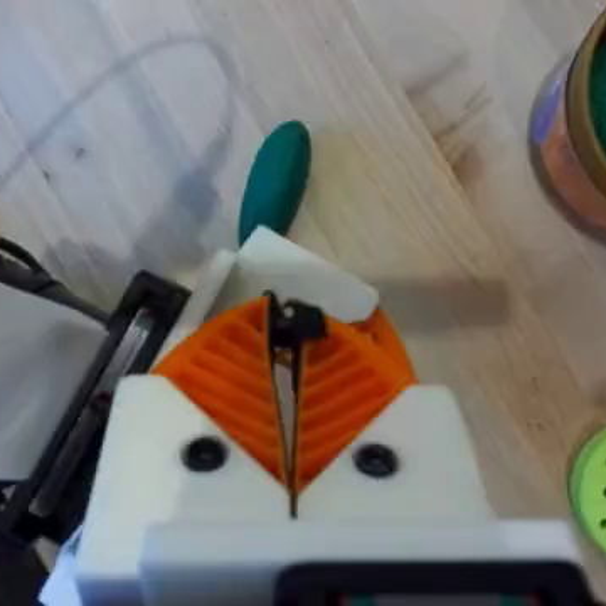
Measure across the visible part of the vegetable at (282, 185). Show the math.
Real span: about 3.6 cm
Opposite edges: (246, 177), (303, 191)
Apparent span = sqrt((303 - 246)^2 + (191 - 177)^2) = 59 px
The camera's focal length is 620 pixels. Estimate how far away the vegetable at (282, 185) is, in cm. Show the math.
Distance = focal length * real span / apparent span = 620 * 3.6 / 59 = 37.8 cm
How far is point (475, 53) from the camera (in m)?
0.389
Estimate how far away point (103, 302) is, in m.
0.404
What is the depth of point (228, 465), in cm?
13.7
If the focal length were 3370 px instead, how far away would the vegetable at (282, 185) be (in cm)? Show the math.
Distance = focal length * real span / apparent span = 3370 * 3.6 / 59 = 205.6 cm
